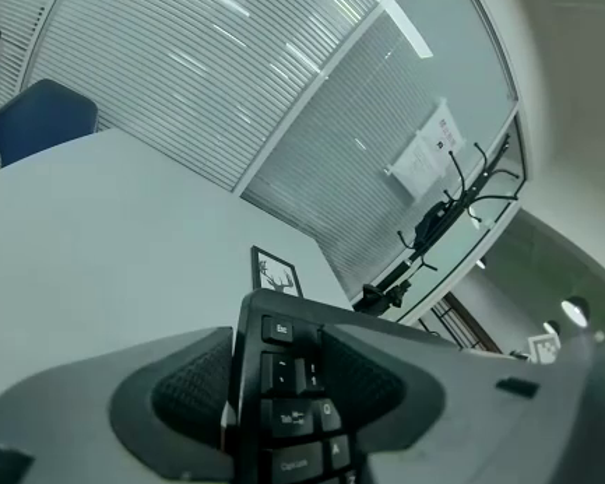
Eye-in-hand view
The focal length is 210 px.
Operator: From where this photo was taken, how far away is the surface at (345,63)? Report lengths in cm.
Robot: 64.5 cm from the camera.
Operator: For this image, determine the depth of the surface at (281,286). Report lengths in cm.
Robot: Around 53.6 cm.
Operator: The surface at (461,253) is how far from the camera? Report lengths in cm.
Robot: Roughly 172.5 cm.
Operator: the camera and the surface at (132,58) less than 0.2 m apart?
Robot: No.
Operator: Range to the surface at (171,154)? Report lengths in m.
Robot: Looks like 0.653 m.
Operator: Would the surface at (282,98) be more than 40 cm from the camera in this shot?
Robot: Yes.
